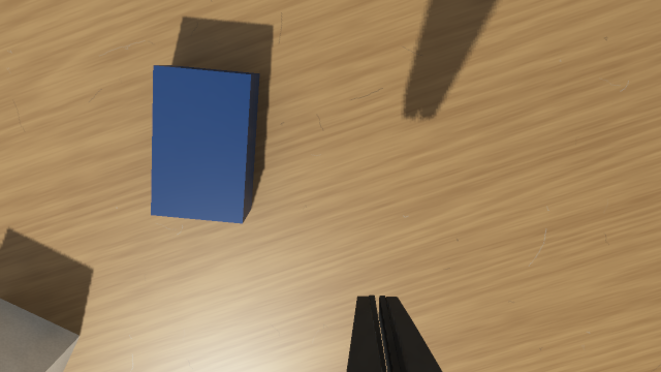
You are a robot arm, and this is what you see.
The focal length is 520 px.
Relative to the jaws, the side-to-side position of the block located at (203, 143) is 4.9 cm left.
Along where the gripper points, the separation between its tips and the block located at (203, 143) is 3.3 cm.
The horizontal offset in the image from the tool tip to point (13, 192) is 11.9 cm left.
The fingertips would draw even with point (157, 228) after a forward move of 5.0 cm.
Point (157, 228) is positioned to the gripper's left.
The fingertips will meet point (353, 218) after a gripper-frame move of 0.4 cm left, 0.8 cm up and 5.0 cm forward.
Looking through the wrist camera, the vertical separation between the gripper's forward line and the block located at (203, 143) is 3.6 cm up.
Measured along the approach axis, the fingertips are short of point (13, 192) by 5.0 cm.
